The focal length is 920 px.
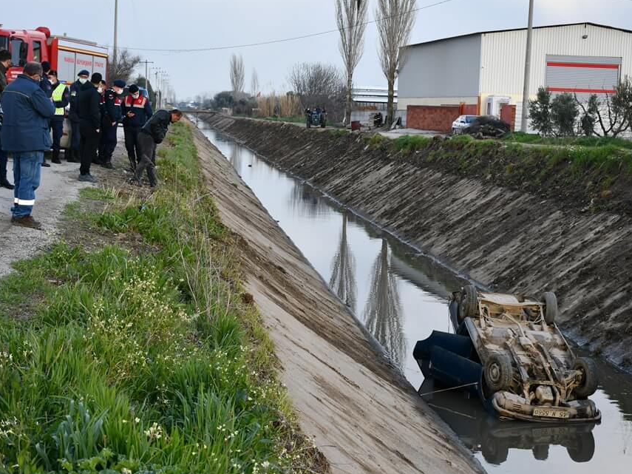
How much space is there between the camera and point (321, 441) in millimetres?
7336

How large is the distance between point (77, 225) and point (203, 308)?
3820 mm

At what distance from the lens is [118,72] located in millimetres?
71256

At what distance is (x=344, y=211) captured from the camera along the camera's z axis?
38.0 meters

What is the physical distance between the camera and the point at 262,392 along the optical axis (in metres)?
6.41

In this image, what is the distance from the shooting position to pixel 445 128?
6022 cm

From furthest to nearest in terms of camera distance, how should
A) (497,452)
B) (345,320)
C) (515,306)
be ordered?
(345,320) → (515,306) → (497,452)

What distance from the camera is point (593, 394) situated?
1397 centimetres

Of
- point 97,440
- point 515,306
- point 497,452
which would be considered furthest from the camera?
point 515,306

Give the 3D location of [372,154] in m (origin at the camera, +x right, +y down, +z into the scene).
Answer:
(2.72, -4.01, 44.53)

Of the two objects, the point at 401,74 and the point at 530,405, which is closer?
the point at 530,405

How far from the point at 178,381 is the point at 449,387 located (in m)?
8.52

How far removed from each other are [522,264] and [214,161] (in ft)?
81.7

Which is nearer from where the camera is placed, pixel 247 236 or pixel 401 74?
pixel 247 236

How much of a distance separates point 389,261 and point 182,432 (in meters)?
21.3

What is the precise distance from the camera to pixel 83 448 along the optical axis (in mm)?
4637

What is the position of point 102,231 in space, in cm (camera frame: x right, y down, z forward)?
(-268, -7, 1154)

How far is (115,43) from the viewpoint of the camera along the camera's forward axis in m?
61.6

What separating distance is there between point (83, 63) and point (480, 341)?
1987 cm

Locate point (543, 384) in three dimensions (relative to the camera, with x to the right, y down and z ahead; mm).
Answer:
(3130, 2032, 12647)

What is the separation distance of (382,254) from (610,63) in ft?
128

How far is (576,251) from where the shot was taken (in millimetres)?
20232

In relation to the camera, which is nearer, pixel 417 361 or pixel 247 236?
pixel 417 361
